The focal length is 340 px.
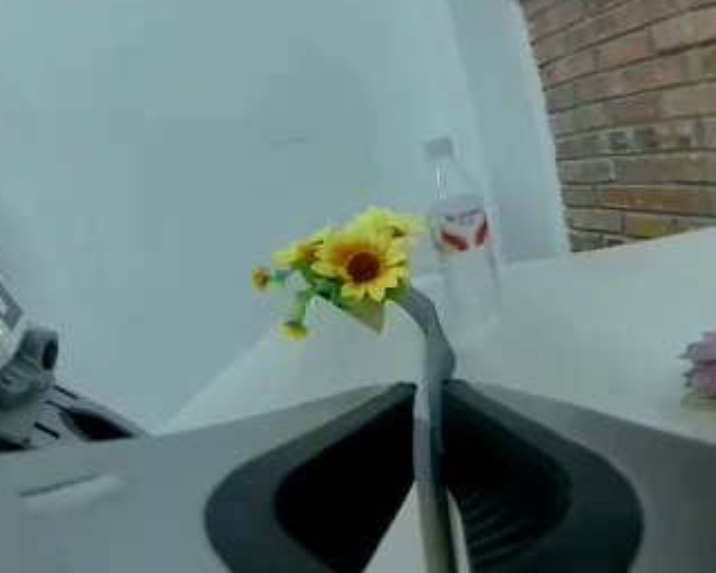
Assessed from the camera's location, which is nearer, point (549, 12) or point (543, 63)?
point (549, 12)

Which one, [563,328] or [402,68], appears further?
[402,68]

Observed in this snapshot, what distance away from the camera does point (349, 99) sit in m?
0.70

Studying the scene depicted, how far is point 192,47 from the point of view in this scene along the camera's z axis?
1.966 ft

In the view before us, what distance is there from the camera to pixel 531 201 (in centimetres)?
71.0

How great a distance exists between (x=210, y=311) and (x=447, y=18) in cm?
82.6

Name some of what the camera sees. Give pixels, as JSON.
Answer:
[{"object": "thin sheet", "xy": [431, 315]}]

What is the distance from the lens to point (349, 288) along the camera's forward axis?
336 millimetres

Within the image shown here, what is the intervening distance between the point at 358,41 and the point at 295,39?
147mm

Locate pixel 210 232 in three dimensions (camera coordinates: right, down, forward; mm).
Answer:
(-316, -104, 713)

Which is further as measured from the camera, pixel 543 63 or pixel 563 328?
pixel 543 63

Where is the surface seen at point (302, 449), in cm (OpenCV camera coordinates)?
(-1.3, 3.7, 7.8)

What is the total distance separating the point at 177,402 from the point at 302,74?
79.9cm

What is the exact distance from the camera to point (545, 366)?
29.5cm

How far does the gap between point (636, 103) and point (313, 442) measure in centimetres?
71.9

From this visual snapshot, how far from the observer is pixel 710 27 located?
0.23 meters

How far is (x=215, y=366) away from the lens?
2.573ft

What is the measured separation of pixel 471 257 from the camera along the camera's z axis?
1.119ft
